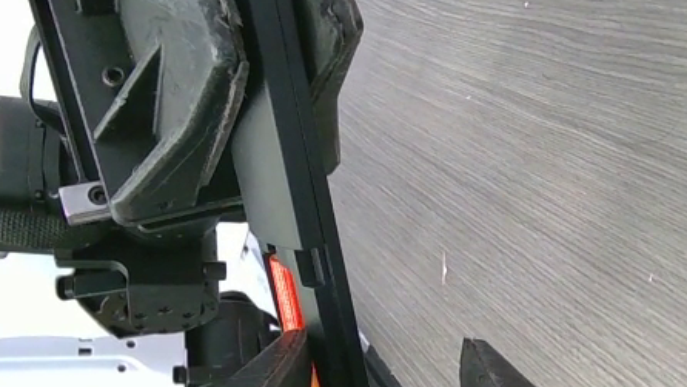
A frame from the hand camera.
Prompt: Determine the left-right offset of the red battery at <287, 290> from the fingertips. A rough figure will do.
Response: left by 0.02 meters

